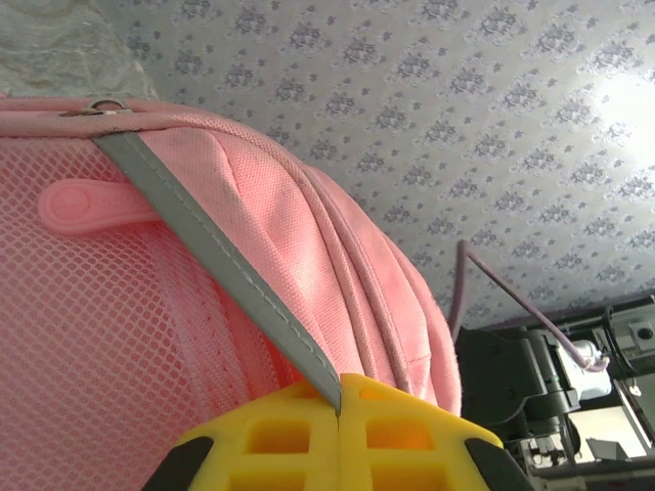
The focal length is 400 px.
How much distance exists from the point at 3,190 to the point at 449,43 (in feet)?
2.082

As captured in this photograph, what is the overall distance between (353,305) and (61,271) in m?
0.076

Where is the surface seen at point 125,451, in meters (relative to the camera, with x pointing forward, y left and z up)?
(0.094, 0.049, -0.049)

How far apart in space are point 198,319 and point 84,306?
0.027 meters

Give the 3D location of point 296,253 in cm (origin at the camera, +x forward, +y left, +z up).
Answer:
(10.9, 1.0, -0.2)

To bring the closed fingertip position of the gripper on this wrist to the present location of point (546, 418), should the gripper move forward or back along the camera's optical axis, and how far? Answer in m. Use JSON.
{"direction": "forward", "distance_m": 0.211}

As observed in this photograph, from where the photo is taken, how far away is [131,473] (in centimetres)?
9.4

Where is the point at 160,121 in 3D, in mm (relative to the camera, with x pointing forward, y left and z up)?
(98, 42, 31)

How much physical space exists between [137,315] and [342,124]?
24.93 inches

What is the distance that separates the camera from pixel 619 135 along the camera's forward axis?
64.0 centimetres

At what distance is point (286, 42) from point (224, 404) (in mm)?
639

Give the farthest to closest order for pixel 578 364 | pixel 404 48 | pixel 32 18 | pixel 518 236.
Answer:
pixel 518 236 → pixel 404 48 → pixel 32 18 → pixel 578 364

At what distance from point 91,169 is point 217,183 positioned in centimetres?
3.0

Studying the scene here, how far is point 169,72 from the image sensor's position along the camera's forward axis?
67.4 cm

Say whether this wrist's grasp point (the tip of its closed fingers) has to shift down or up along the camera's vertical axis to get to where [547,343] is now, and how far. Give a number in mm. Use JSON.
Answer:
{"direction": "down", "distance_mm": 49}

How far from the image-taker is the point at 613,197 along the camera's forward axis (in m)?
0.701

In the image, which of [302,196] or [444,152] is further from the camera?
[444,152]

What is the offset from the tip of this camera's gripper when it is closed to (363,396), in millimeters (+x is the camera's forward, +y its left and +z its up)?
(-13, -5, 5)

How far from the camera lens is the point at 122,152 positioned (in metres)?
0.090

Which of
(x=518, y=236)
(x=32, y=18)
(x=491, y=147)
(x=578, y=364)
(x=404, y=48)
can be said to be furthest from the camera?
(x=518, y=236)

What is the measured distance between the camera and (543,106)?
2.069ft

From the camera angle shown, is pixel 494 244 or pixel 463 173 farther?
pixel 494 244

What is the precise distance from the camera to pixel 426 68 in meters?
0.621

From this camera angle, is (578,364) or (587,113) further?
(587,113)

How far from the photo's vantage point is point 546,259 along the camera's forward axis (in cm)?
79.0

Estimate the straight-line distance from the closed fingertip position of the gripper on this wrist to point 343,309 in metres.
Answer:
0.029

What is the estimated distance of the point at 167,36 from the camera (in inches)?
25.32
